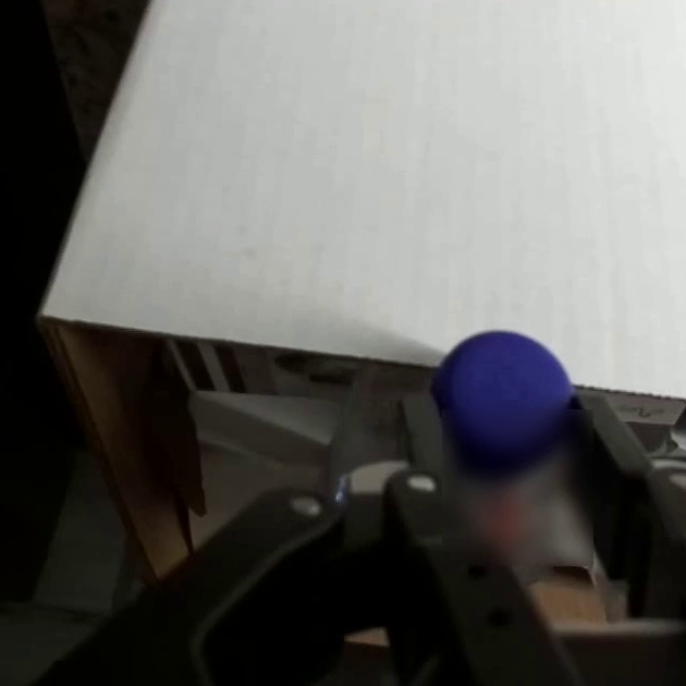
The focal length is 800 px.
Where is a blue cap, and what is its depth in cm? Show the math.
Pixel: (504, 391)
Opposite edges: (477, 334), (532, 463)
Apparent size = √((532 − 477)² + (463 − 334)²) = 140 px
Actual size ≈ 2.9 cm
Depth = focal length × actual size / apparent size = 800 × 2.9 / 140 = 16.6 cm
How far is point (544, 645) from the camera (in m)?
0.08
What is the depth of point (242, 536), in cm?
11.2
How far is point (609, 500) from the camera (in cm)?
14.4
